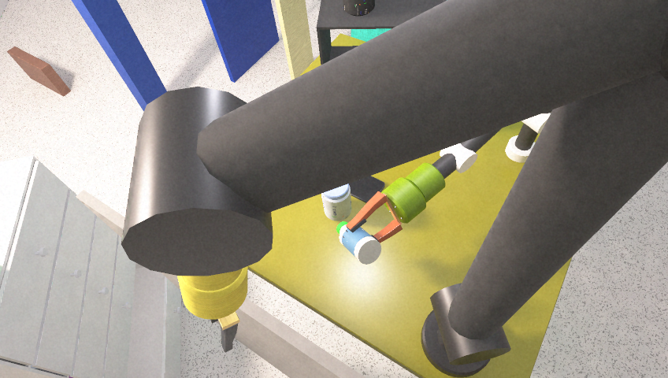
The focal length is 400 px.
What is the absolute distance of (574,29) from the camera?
0.598ft

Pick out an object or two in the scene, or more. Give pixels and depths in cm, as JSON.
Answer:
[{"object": "bottle", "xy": [359, 243], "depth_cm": 76.1}, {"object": "jar", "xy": [337, 203], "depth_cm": 91.4}]

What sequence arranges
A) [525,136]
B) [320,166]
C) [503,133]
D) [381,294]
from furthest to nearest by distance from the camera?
[503,133] > [525,136] > [381,294] > [320,166]

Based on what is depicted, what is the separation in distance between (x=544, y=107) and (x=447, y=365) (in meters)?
0.671

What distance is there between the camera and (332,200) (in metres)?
0.910

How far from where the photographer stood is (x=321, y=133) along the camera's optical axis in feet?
0.773

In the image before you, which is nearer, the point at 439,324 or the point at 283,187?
the point at 283,187

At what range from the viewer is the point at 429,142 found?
9.05 inches

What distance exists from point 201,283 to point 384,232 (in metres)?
0.517

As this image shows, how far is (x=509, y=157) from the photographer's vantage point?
1.051 m

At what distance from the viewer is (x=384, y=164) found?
0.815 ft

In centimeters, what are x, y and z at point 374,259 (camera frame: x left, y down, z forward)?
(-7.9, 13.7, 77.9)

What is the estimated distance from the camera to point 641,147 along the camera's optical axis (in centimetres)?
24.4

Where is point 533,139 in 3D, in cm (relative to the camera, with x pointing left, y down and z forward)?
(-49.2, -12.1, 99.1)

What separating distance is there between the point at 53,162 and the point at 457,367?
257.0 centimetres

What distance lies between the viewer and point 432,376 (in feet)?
2.564

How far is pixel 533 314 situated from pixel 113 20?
2241 mm
